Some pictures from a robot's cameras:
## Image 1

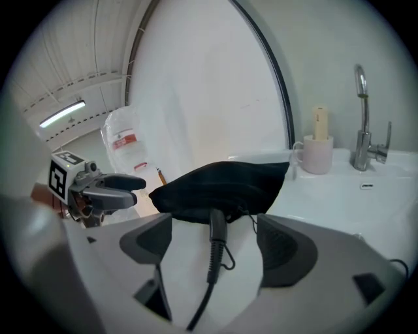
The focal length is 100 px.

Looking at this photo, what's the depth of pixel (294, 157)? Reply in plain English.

About 26.9 cm.

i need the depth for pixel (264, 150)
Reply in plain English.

36.5 cm from the camera.

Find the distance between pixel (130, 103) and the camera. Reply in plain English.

Approximately 173.3 cm.

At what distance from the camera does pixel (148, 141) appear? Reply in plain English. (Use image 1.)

Approximately 145.7 cm.

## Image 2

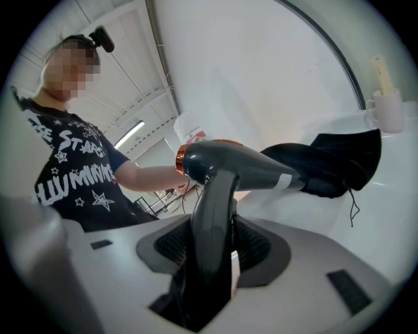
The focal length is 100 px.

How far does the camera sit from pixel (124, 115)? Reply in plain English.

It's about 175.9 cm away.

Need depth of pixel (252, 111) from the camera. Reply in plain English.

About 58.4 cm from the camera.

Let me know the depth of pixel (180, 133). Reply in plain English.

I'd say 79.9 cm.

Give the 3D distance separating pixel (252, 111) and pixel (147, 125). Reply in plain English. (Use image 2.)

Roughly 350.1 cm.

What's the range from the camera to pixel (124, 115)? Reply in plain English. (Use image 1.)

Roughly 51.3 cm.

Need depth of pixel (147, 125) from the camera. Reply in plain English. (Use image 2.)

Roughly 289.1 cm.

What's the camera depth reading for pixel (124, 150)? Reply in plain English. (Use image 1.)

55.4 cm or so.

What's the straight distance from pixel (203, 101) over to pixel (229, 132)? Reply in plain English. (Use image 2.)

It comes to 56.1 cm.

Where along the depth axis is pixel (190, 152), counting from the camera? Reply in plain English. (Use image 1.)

72.5 cm, roughly.

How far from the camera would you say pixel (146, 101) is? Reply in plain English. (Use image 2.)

183.0 cm or so.

